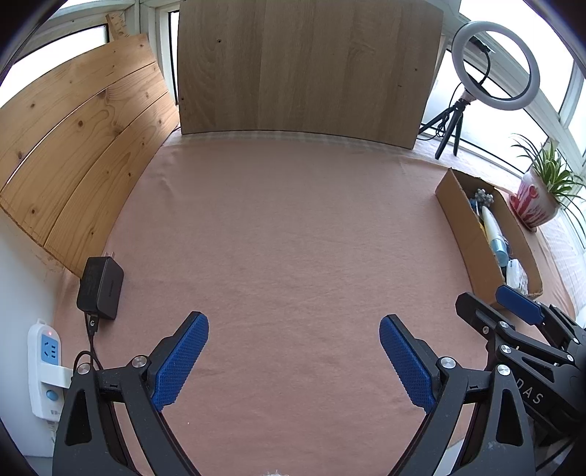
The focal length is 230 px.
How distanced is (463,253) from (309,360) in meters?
0.29

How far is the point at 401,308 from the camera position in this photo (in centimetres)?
23.9

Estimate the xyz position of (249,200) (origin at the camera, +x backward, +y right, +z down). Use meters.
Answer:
(-0.308, -0.063, -0.069)

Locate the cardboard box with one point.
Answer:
[466,233]

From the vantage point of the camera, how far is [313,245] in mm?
276

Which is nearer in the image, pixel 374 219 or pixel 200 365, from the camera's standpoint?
pixel 200 365

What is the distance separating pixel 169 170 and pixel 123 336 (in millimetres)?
281

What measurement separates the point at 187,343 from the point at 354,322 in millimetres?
184

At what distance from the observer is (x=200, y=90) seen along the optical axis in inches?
13.61

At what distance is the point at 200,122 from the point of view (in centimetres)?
39.7

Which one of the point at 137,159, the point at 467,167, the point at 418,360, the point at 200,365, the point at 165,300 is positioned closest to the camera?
the point at 418,360

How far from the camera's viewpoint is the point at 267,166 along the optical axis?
357 mm

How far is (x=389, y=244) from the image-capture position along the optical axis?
291 millimetres

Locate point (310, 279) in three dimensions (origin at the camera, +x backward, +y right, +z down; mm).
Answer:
(-250, 18, 33)

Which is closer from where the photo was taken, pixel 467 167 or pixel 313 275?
pixel 313 275

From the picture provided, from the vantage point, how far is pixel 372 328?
22.4cm

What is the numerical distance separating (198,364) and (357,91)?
1.742 ft

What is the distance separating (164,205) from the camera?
0.947ft

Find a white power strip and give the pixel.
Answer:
(45,369)

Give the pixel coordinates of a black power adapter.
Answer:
(100, 287)
